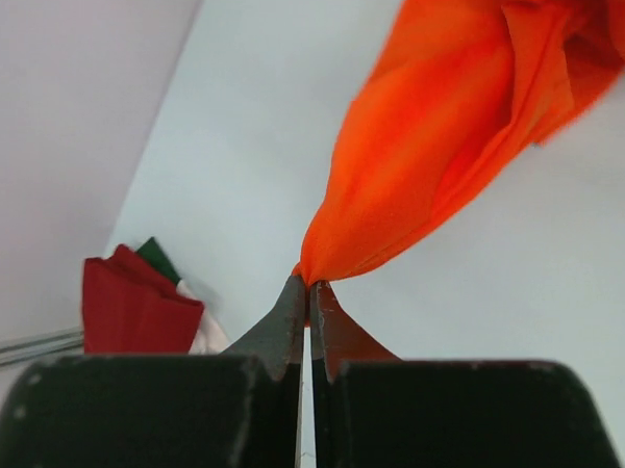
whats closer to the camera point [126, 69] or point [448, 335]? Comparing point [126, 69] and point [448, 335], the smaller distance from the camera belongs to point [448, 335].
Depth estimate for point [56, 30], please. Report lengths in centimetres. The depth of point [56, 30] is 42.7 cm.
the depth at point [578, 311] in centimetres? The image puts point [578, 311] at a depth of 31.2 cm.
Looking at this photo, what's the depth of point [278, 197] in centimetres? The image puts point [278, 197] at a depth of 46.2 cm.
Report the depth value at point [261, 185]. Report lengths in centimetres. The image puts point [261, 185] at a depth of 47.4 cm.
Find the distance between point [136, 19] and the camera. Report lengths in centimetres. Point [136, 19] has a depth from the camera of 47.9 cm.
